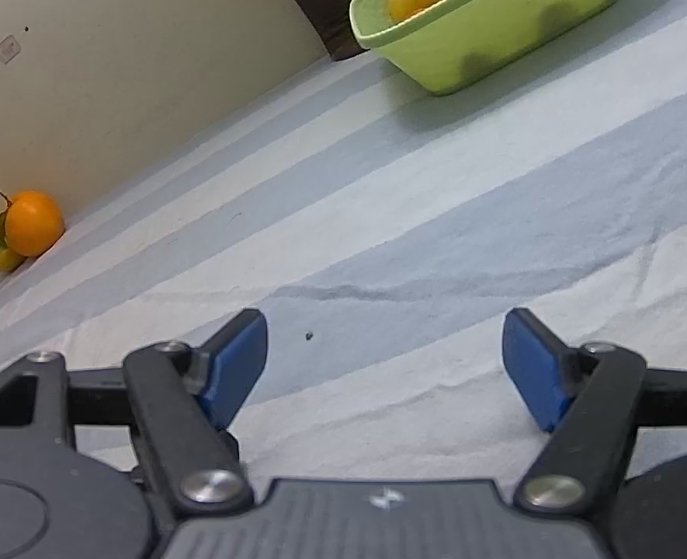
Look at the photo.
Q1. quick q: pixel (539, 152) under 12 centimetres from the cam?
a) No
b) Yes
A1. a

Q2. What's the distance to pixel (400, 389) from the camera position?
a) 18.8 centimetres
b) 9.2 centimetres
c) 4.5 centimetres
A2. a

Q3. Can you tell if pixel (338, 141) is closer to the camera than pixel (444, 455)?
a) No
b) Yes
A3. a

